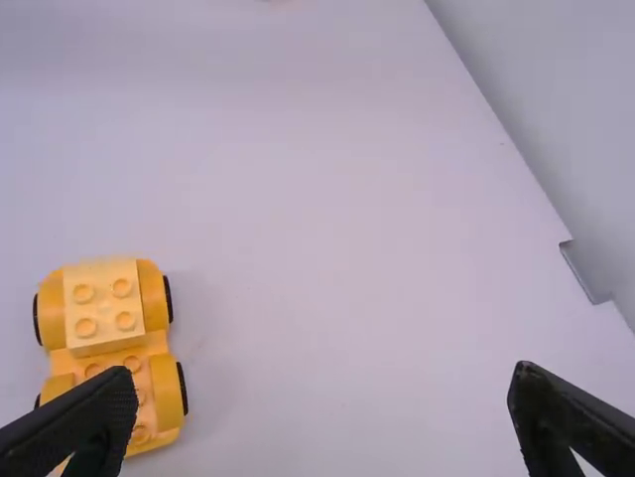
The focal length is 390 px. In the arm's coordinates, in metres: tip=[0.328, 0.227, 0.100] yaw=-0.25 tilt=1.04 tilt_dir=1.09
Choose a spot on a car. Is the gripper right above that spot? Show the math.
Car: pixel (103, 307)
Where the gripper would land: (230, 435)
Offset right in the image ≈ -0.070 m
Offset up in the image ≈ 0.047 m
Image right, in the arm's axes = (cos(yaw), sin(yaw)) = (cos(-0.25), sin(-0.25)) = (0.969, -0.247)
Image up, in the arm's axes = (-sin(yaw), cos(yaw)) = (0.247, 0.969)
Move = offset right * image right + offset up * image up = -0.070 * (0.969, -0.247) + 0.047 * (0.247, 0.969) = (-0.056, 0.063) m
New position = tip + move = (0.328, 0.227) + (-0.056, 0.063) = (0.272, 0.290) m
Distance to move = sqrt((-0.056)^2 + 0.063^2) = 0.084 m
Lined up (within 0.02 m)? 0.084 >= 0.02, so no
